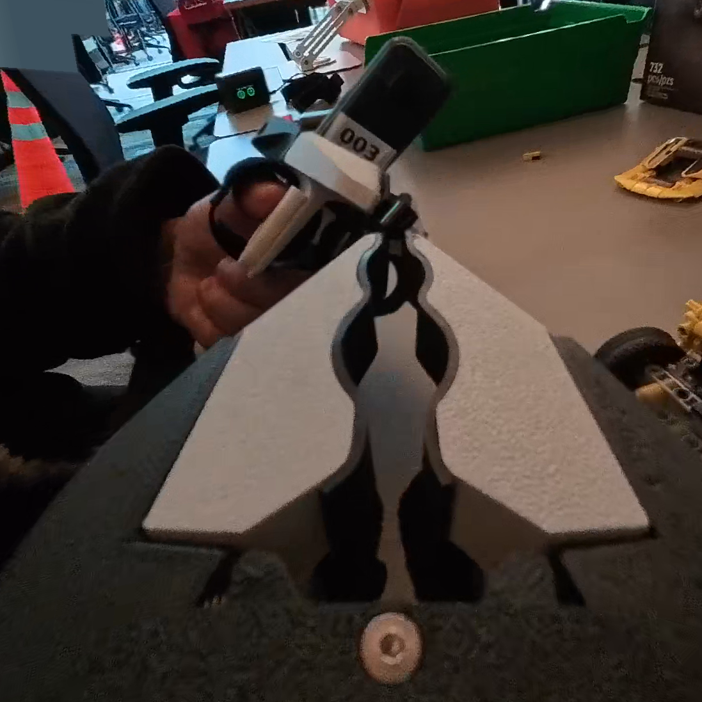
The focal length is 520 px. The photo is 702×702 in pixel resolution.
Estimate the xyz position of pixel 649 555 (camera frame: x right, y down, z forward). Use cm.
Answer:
(3.6, 2.4, 6.1)

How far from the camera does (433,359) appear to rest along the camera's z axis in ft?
0.342

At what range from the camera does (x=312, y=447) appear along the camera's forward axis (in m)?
0.078

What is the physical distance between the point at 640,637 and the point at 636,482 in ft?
0.073

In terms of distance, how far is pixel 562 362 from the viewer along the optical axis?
3.44 inches

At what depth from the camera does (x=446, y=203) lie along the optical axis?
0.448 m

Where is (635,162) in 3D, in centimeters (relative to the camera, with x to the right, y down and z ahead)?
(26.9, -17.9, 44.1)

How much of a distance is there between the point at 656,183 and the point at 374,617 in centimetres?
45.2

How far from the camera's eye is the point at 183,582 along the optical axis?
64 mm

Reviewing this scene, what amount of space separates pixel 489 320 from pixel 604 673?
0.060m

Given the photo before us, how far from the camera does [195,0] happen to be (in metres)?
2.597

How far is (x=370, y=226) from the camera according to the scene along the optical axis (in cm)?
15.0

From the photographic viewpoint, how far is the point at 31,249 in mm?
312

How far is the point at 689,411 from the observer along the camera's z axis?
0.196 metres

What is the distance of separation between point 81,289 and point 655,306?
33.7 cm

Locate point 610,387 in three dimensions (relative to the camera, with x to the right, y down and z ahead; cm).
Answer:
(4.3, 0.5, 8.2)

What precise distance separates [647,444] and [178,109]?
1.022 metres
